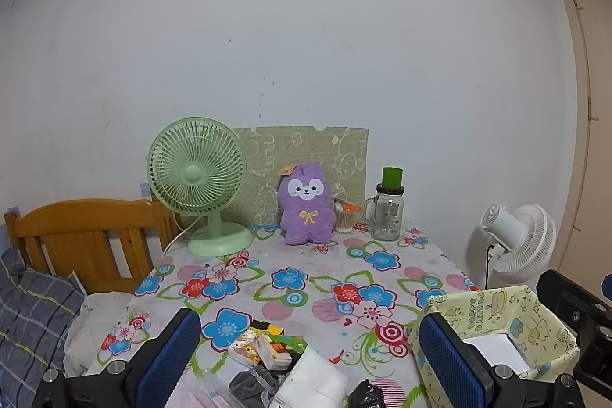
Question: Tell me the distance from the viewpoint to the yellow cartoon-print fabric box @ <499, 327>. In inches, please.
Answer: About 13.2 inches

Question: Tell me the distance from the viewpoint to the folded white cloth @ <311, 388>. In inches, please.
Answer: About 10.2 inches

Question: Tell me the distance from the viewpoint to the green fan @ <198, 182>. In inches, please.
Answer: About 19.7 inches

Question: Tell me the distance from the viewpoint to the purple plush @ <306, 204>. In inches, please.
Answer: About 26.0 inches

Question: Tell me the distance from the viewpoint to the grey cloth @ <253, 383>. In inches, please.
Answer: About 10.8 inches

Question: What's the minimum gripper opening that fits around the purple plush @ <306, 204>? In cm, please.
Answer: About 13.9 centimetres

